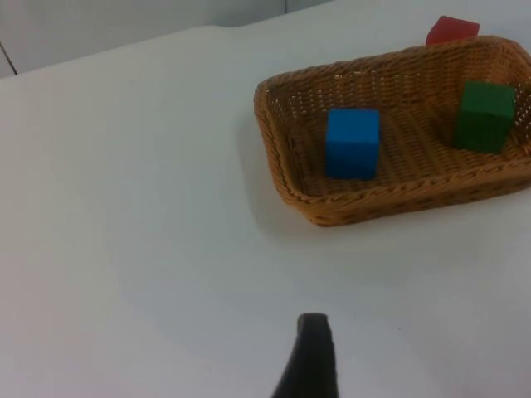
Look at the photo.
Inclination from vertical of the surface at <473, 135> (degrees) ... 3
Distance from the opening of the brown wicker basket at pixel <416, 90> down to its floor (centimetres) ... 5.5
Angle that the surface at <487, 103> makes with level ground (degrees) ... 1
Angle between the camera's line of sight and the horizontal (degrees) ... 49
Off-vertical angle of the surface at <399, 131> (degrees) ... 89
